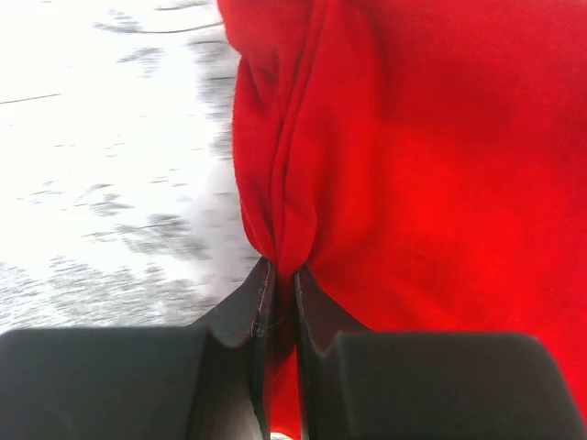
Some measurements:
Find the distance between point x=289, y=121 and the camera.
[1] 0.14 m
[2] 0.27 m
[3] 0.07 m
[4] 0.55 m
[1]
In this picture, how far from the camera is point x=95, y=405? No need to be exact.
0.03 m
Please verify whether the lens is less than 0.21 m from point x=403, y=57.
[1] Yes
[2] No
[1]
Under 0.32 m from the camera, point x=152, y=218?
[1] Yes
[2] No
[1]
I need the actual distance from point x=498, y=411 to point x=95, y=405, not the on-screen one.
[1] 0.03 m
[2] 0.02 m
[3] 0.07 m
[1]
